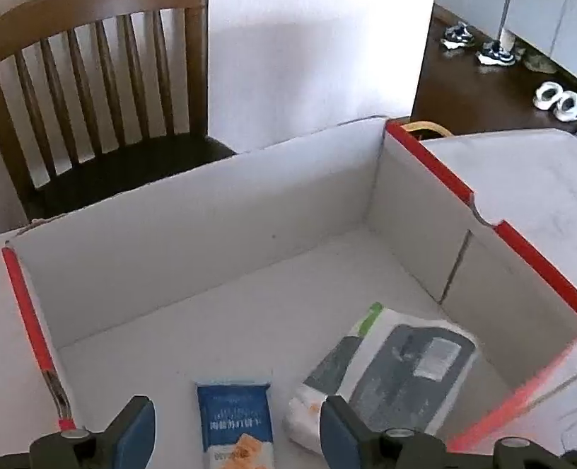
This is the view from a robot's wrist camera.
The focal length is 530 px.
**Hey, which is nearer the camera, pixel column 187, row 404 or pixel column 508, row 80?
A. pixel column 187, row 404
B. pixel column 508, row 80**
A

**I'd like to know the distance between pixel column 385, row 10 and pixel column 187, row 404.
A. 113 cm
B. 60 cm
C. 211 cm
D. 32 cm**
A

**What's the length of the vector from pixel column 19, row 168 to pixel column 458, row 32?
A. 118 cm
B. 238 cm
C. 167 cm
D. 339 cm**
B

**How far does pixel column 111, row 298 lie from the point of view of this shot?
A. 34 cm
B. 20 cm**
A

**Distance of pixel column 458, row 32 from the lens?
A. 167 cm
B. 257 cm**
B

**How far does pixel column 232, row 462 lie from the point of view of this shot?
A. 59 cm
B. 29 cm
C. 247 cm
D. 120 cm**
B

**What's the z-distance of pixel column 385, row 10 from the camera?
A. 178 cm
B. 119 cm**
B

